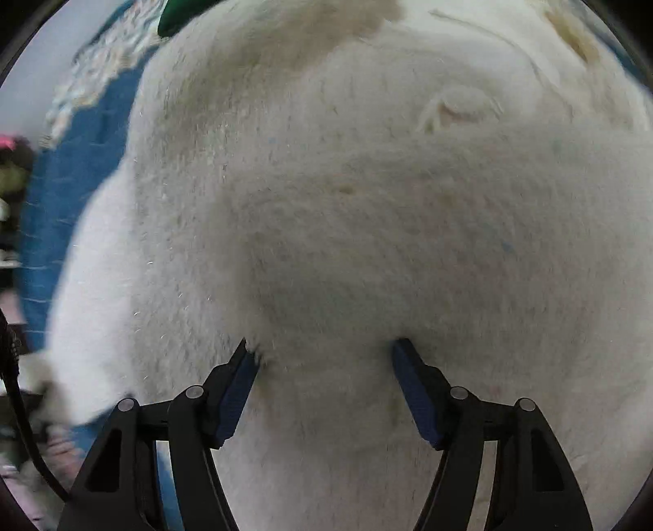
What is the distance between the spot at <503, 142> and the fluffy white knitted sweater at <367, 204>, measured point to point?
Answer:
8.1 centimetres
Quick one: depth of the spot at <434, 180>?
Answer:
The camera is 9.7 centimetres from the spot at <434, 180>.
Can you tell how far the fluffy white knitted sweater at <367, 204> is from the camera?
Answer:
It's about 10.3 centimetres away.
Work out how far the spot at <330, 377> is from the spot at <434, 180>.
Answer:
My estimate is 9.9 centimetres.
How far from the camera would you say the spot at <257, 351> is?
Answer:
I'd say 11.0 centimetres.
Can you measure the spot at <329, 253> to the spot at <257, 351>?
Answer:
5.6 centimetres or so.
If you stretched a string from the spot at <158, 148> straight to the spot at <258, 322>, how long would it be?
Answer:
Around 13.3 centimetres, point to point.
